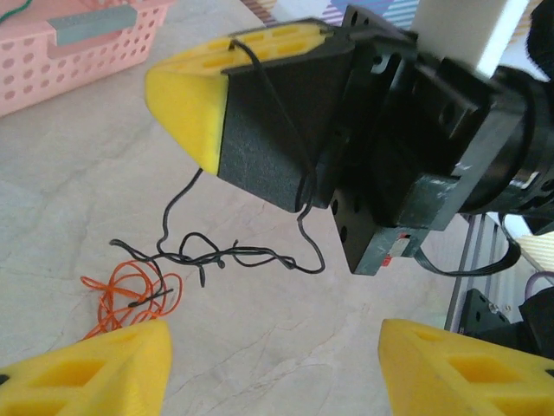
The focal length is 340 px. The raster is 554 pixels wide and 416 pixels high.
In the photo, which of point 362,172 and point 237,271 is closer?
point 362,172

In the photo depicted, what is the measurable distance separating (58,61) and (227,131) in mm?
243

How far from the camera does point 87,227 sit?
0.255 metres

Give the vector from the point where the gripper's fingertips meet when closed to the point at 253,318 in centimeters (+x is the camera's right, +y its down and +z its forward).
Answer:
(-1.6, 5.5, 18.9)

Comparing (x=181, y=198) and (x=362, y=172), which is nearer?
(x=362, y=172)

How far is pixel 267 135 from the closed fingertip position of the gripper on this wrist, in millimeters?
60

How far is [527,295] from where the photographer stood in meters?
0.527

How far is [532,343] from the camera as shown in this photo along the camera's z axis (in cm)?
31.2

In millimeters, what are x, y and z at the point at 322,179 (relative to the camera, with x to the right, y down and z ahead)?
(18, -11, 125)

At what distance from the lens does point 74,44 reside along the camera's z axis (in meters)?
0.261

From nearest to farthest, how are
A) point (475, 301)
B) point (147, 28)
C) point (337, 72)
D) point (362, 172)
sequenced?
1. point (337, 72)
2. point (362, 172)
3. point (147, 28)
4. point (475, 301)

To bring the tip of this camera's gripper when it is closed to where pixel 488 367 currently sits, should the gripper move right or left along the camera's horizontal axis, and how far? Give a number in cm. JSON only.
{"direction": "right", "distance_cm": 4.4}

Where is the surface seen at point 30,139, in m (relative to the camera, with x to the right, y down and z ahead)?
(-0.194, -0.056, 0.270)

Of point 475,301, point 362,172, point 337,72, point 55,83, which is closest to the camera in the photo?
point 337,72

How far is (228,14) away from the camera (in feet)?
1.758

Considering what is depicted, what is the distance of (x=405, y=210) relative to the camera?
9.7 centimetres

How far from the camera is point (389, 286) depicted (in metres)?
0.382

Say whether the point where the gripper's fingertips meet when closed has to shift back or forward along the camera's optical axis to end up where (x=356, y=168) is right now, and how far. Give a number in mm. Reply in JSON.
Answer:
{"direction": "forward", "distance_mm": 30}

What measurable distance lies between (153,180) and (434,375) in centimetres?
28.4

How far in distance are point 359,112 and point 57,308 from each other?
0.727 feet

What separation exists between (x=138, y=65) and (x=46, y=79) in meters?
0.121

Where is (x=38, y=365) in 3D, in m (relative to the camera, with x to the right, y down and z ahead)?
(-0.047, 0.031, 0.067)

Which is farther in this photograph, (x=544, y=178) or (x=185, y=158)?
(x=185, y=158)

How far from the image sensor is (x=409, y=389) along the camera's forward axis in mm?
76

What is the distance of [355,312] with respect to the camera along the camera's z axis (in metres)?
0.339

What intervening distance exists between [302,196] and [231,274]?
0.617 feet

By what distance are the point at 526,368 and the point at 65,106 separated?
355mm
